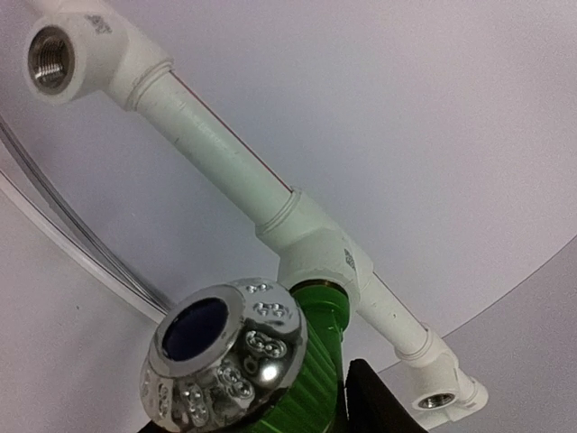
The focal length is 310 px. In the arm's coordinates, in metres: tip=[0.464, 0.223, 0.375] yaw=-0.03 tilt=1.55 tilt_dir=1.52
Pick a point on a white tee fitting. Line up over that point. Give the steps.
White tee fitting: at (85, 50)
Spot straight below the gripper: below the picture
Gap right in the picture ≈ -0.126 m
Gap up in the picture ≈ 0.047 m
Picture right, in the arm's axes = (cos(yaw), sin(yaw)) = (cos(-0.03), sin(-0.03)) = (1.000, -0.030)
Picture up, in the arm's axes = (-sin(yaw), cos(yaw)) = (0.030, 1.000)
Move = gap right × picture right + gap up × picture up = -0.126 × (1.000, -0.030) + 0.047 × (0.030, 1.000) = (-0.125, 0.051) m
Goal = tip + move = (0.464, 0.223) + (-0.125, 0.051) = (0.339, 0.274) m
Distance to move = √((-0.125)² + 0.051²) = 0.135 m
Already lined up (within 0.02 m)? 0.135 ≥ 0.02, so no
